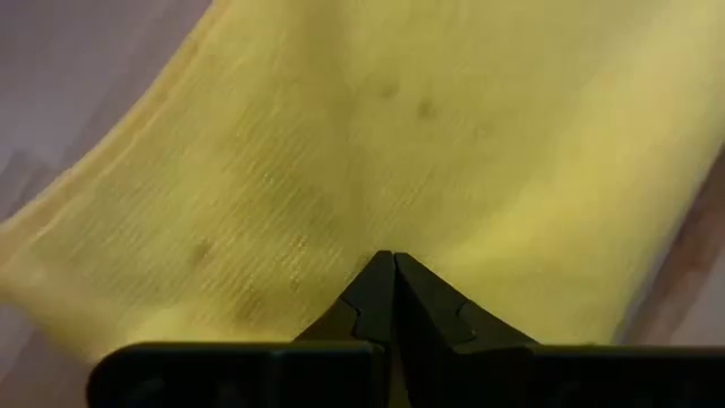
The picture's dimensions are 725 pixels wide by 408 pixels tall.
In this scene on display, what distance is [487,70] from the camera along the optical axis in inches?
4.56

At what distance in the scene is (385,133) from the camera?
11.3 centimetres

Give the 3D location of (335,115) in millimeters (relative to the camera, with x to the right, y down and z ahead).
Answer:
(-9, -28, 111)

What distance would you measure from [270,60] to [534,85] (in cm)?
8.3

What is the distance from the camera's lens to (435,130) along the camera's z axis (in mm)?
114

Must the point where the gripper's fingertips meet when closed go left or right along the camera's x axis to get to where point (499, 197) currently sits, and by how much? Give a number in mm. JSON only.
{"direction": "right", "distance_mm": 32}

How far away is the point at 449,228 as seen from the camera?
0.113 meters

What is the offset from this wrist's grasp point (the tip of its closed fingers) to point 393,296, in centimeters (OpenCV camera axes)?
(-0.4, 0.0, -3.0)

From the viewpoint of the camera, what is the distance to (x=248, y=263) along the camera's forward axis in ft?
0.347

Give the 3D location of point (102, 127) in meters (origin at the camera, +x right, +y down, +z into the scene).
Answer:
(-0.078, -0.024, 0.108)

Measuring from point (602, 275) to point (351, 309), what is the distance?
3.53 inches

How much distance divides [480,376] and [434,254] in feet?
0.215

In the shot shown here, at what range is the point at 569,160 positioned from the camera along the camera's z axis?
0.382 ft

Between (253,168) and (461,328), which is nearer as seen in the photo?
(461,328)

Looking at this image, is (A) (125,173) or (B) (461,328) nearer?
(B) (461,328)

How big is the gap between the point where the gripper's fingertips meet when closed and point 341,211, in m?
0.025

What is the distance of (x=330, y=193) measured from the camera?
11.0 centimetres

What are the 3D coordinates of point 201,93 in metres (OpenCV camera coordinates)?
(-0.048, -0.033, 0.107)

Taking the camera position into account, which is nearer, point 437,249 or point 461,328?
point 461,328

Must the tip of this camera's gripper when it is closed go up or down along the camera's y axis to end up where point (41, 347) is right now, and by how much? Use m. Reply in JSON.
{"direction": "down", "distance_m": 0.021}

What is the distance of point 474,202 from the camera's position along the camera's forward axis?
11.4 centimetres

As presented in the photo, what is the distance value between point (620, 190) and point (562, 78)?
0.040 meters

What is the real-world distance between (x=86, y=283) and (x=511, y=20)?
148mm

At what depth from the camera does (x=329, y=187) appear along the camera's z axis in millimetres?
110
